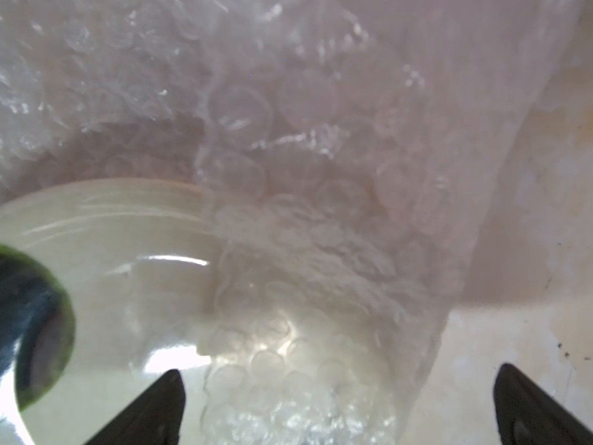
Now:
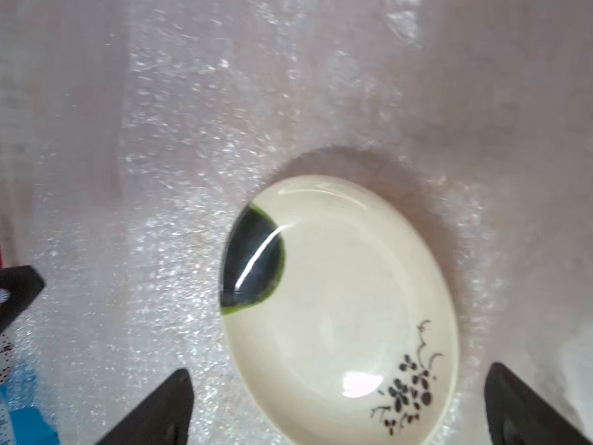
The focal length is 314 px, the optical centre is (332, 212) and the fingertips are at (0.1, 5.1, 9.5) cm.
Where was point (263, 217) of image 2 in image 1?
[12, 258]
